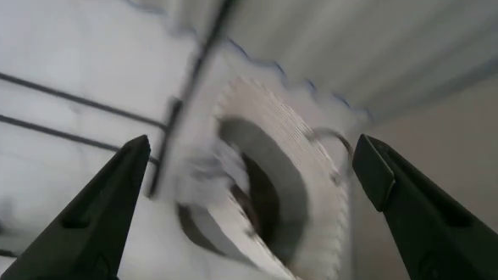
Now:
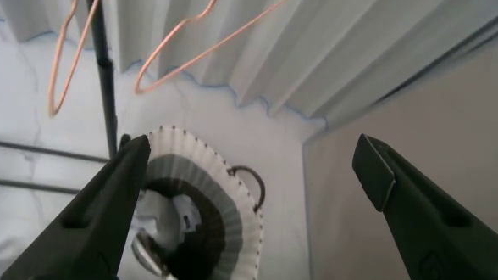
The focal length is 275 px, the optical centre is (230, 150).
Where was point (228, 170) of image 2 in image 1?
[307, 136]
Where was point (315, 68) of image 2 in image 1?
[380, 50]
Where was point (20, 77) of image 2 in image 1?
[71, 26]
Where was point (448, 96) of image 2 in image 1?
out of view
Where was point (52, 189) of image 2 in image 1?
[98, 145]
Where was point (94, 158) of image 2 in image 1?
[142, 118]
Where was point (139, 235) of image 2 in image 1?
[234, 183]
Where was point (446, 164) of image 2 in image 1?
out of view
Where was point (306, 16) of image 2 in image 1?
out of view
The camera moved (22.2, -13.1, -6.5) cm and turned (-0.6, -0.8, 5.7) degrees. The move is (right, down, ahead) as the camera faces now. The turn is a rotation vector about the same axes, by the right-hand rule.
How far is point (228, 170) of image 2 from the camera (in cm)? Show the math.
Match in image 1: (307, 136)
Lens distortion: small
Corrected for the turn = (307, 136) rotated by (0.6, 0.8, -5.7) degrees = (309, 125)
Disparity in x = 309 − 228 = 81 px
Pixels from centre = 309 − 230 = 79 px
Depth = (focal length × move right − pixels from centre × move ahead) ÷ disparity = (275 × 22.2 − 79 × (-6.5)) ÷ 81 = (6105 − (-513.5)) ÷ 81 = 6618.5 ÷ 81 = 81.7 cm
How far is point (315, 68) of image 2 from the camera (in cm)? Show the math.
Match in image 1: (380, 50)
Lens distortion: small
Corrected for the turn = (380, 50) rotated by (0.6, 0.8, -5.7) degrees = (375, 31)
Disparity in x = 375 − 315 = 60 px
Pixels from centre = 375 − 230 = 145 px
Depth = (focal length × move right − pixels from centre × move ahead) ÷ disparity = (275 × 22.2 − 145 × (-6.5)) ÷ 60 = (6105 − (-942.5)) ÷ 60 = 7047.5 ÷ 60 = 117.5 cm
